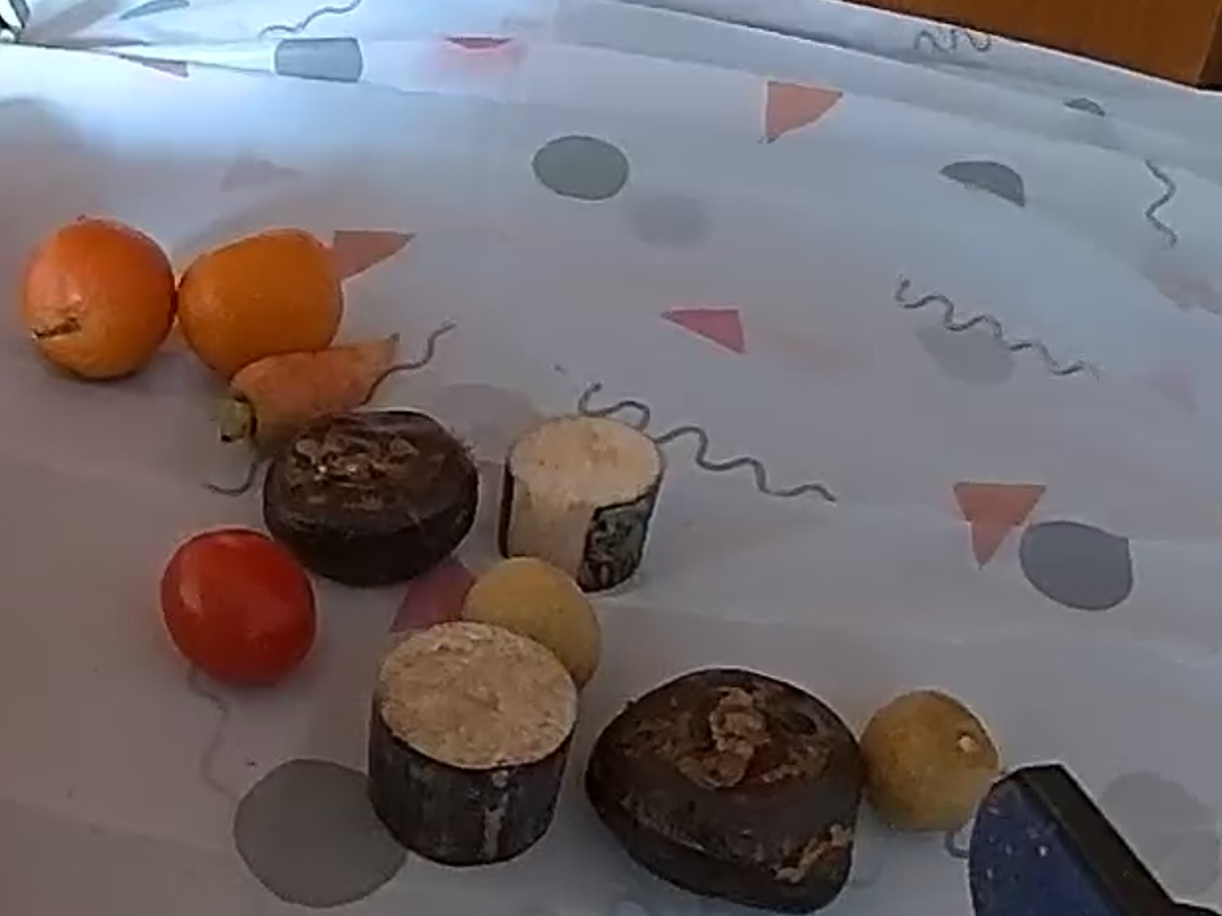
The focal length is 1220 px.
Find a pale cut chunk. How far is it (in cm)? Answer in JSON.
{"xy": [583, 499], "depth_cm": 24.7}
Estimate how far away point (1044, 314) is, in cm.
35.3
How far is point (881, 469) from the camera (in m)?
0.295
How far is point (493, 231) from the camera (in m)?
0.366
